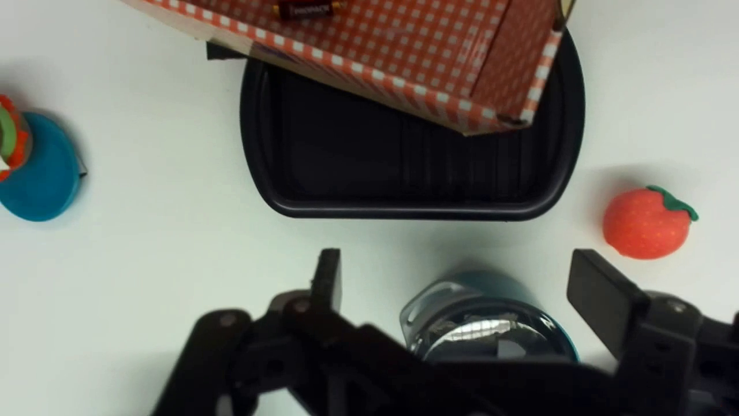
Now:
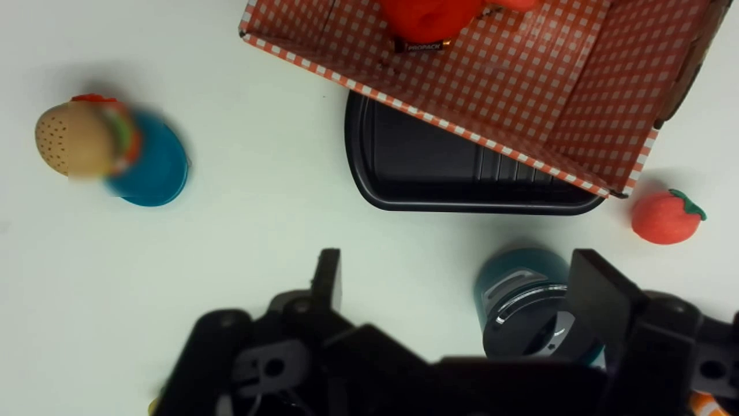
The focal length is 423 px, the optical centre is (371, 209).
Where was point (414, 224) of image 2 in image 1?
[334, 242]
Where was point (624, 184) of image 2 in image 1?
[522, 107]
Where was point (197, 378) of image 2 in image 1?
on the gripper
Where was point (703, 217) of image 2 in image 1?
[693, 216]
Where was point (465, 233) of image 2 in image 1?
[396, 253]
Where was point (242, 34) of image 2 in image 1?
out of view
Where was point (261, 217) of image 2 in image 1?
[159, 235]
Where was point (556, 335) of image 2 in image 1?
hidden
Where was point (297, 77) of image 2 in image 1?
[197, 69]
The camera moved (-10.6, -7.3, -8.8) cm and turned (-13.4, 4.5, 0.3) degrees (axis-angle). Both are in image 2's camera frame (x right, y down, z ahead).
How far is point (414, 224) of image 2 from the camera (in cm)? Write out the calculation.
Same point in image 1: (334, 242)
Lens distortion: small
Corrected for the turn = (334, 242) rotated by (13.4, -4.5, -0.3) degrees = (299, 143)
Disparity in x = 299 − 414 = -115 px
Pixels from centre = 299 − 371 = -72 px
Depth = (focal length × move right − pixels from centre × move ahead) / disparity = (423 × (-10.6) − (-72) × (-8.8)) / (-115) = (-4483.8 − 633.6) / (-115) = -5117.4 / (-115) = 44.5 cm
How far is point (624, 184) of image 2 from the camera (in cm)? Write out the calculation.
Same point in image 1: (522, 107)
Lens distortion: small
Corrected for the turn = (522, 107) rotated by (13.4, -4.5, -0.3) degrees = (496, -3)
Disparity in y = -3 − 184 = -187 px
Pixels from centre = -3 − 209 = -212 px
Depth = (focal length × move down − pixels from centre × move ahead) / disparity = (423 × (-7.3) − (-212) × (-8.8)) / (-187) = (-3087.9 − 1865.6) / (-187) = -4953.5 / (-187) = 26.5 cm
